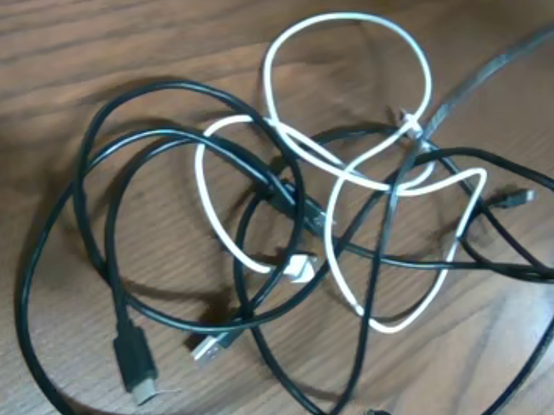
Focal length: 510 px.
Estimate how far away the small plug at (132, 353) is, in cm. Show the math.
Physical span ≈ 3.7 cm
Edge pixels: (122, 321), (147, 399)
Span in pixels = √((147 − 122)² + (399 − 321)²) = 82 px
Distance from the camera = focal length × physical span ÷ span in pixels = 510 × 3.7 ÷ 82 = 23.0 cm
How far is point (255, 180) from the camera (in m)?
0.269
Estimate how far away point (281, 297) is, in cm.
26.6
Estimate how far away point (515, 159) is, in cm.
36.5
